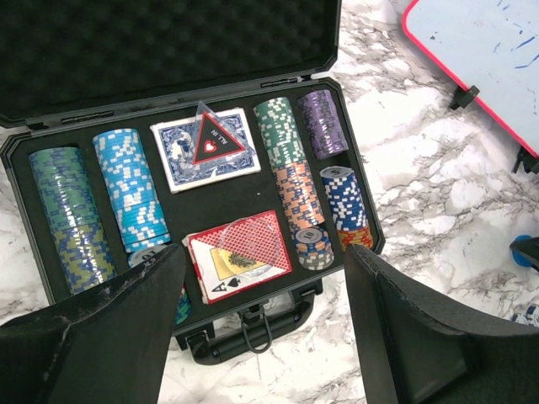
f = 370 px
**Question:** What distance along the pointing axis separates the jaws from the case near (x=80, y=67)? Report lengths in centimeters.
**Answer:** 21.3 cm

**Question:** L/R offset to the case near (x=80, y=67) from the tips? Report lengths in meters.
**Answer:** left: 0.167 m

